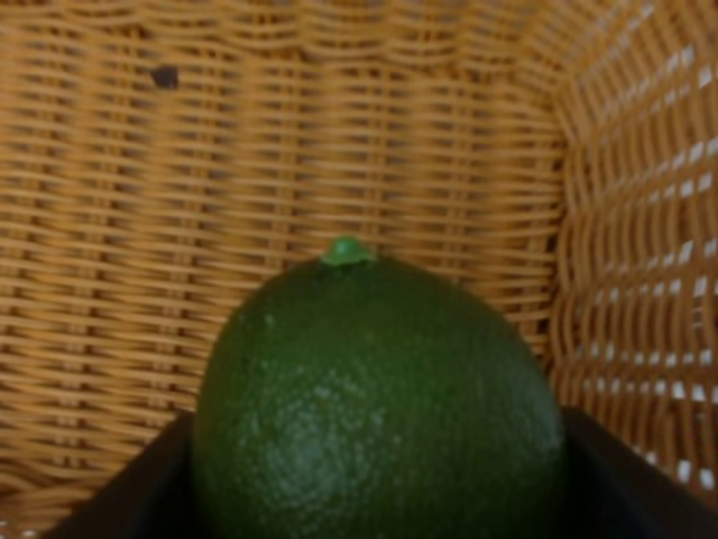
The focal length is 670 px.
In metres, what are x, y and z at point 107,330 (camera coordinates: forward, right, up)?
(0.198, -0.074, -0.016)

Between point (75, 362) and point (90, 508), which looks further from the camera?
point (75, 362)

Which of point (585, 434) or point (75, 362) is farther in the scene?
point (75, 362)

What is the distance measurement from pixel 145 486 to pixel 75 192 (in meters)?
0.131

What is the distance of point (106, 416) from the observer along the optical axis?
0.645 ft

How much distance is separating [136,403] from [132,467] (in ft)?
0.349

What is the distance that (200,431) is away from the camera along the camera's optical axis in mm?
99

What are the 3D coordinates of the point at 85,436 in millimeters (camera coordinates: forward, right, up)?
(196, -79, -46)

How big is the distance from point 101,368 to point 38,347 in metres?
0.019

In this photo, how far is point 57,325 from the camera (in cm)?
19.7

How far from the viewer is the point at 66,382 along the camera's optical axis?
196 mm

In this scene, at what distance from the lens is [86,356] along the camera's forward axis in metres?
0.197

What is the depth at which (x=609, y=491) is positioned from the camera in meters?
0.097

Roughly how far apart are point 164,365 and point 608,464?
137 millimetres

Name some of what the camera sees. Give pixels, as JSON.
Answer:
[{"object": "lime", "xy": [375, 394]}]

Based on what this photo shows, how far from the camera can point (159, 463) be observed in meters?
0.100

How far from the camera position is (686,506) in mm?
84
